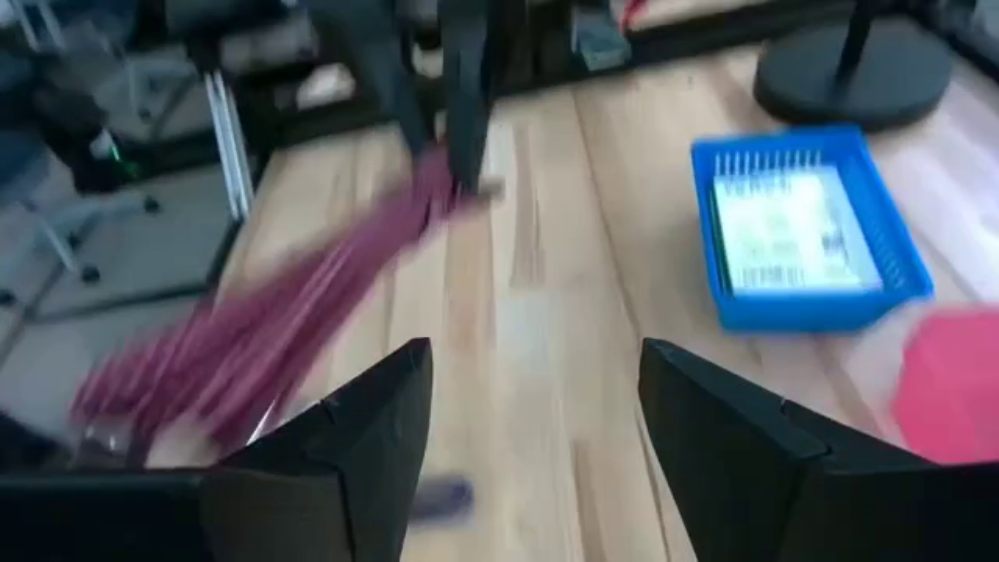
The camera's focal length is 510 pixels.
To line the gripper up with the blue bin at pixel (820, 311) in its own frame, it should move 18.5cm right and 7.0cm down.
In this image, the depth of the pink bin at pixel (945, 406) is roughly 23.7cm.
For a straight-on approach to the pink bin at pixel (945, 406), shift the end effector 20.0cm right and 8.4cm down.
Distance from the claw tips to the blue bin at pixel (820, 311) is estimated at 27.0cm.
